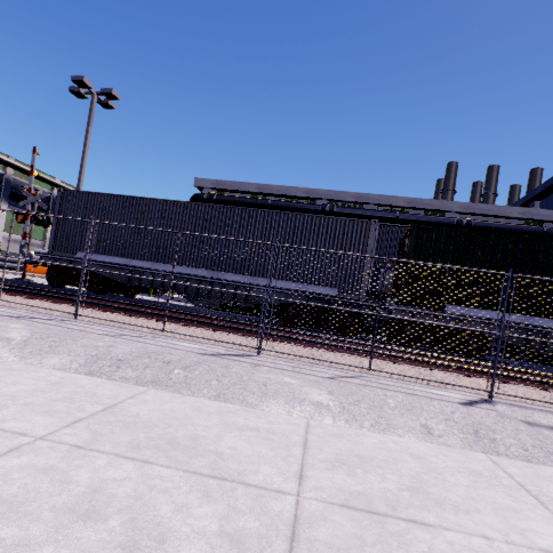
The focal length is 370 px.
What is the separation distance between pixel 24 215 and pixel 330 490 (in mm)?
24057

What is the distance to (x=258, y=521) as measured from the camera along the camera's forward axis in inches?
55.6

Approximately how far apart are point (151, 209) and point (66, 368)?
1009 cm

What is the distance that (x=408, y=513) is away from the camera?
1.65 metres

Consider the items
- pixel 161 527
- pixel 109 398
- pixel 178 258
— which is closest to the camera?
pixel 161 527

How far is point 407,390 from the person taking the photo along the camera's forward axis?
227 inches

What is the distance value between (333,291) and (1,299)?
8928mm

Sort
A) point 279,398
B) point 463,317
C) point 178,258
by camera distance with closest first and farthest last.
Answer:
point 279,398, point 463,317, point 178,258

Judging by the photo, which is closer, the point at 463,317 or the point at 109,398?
the point at 109,398

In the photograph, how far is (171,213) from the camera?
13729 millimetres

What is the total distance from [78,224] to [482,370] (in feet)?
47.6

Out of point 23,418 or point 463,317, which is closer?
point 23,418

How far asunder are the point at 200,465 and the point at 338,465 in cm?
81

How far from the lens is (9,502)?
4.27ft

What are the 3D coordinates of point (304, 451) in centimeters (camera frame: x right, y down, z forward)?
(18, 110, 221)

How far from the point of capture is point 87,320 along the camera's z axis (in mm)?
7906

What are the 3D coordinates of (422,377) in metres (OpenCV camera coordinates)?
(2.59, 1.81, 6.37)

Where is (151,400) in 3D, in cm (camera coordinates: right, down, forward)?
(-96, 96, 276)

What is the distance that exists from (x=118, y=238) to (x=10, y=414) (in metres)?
13.0

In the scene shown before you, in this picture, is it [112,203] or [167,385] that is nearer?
[167,385]

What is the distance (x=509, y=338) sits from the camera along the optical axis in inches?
428

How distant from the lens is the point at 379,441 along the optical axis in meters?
2.62

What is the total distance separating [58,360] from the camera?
16.1 feet
